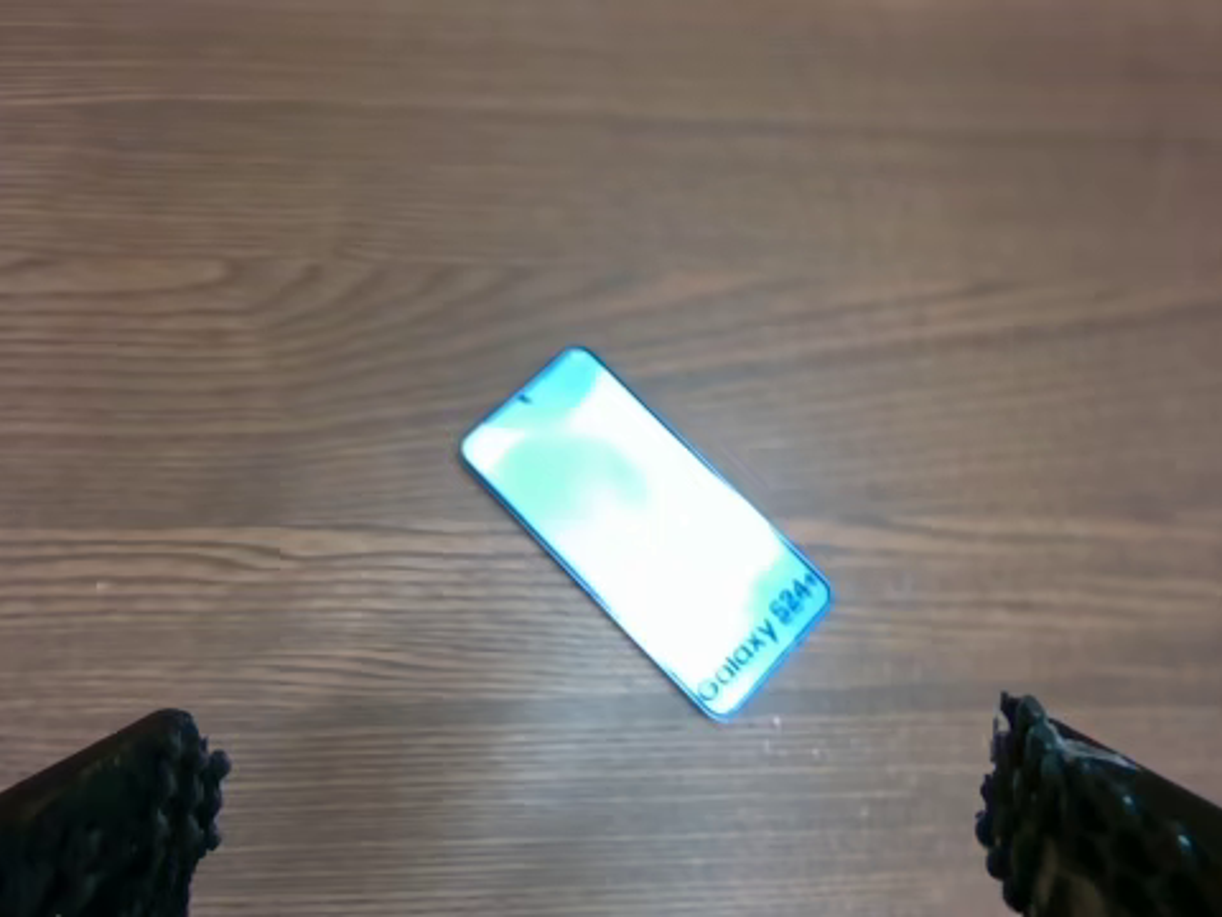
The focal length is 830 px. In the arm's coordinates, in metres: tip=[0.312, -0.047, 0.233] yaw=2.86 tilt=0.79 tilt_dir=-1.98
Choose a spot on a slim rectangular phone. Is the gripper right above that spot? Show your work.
Slim rectangular phone: pixel (703, 584)
Going straight down, the gripper lands at: (524, 741)
Offset right in the picture ≈ 0.071 m
Offset up in the picture ≈ 0.062 m
Picture right, in the arm's axes = (cos(yaw), sin(yaw)) = (cos(2.86), sin(2.86)) = (-0.961, 0.278)
Picture up, in the arm's axes = (-sin(yaw), cos(yaw)) = (-0.278, -0.961)
Move = offset right × picture right + offset up × picture up = 0.071 × (-0.961, 0.278) + 0.062 × (-0.278, -0.961) = (-0.085, -0.040) m
Goal = tip + move = (0.312, -0.047) + (-0.085, -0.040) = (0.227, -0.087) m
Distance to move = √((-0.085)² + (-0.040)²) = 0.094 m
Lined up (within 0.02 m)? 0.094 ≥ 0.02, so no
